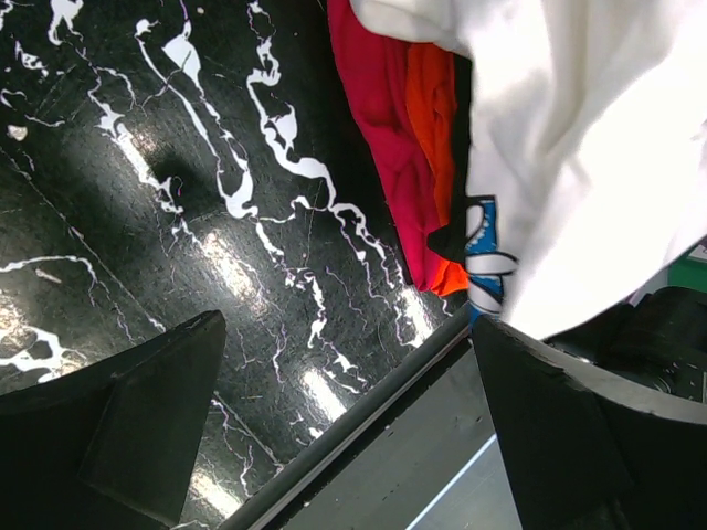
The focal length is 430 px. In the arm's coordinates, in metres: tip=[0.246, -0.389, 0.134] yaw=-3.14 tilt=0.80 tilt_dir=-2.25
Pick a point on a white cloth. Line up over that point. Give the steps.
White cloth: pixel (556, 83)
Spot straight below the gripper: (235, 252)
Error right in the image ≈ 0.074 m
Error up in the image ≈ 0.083 m
Image right, in the arm's axes = (cos(yaw), sin(yaw)) = (cos(-3.14), sin(-3.14)) = (-1.000, -0.002)
Image up, in the arm's axes = (-sin(yaw), cos(yaw)) = (0.002, -1.000)
Move = error right * image right + error up * image up = 0.074 * (-1.000, -0.002) + 0.083 * (0.002, -1.000) = (-0.074, -0.083) m
Target = tip + move = (0.246, -0.389) + (-0.074, -0.083) = (0.172, -0.472) m
Distance to move = sqrt((-0.074)^2 + (-0.083)^2) = 0.111 m
Already lined up (within 0.02 m)? 0.111 >= 0.02, so no
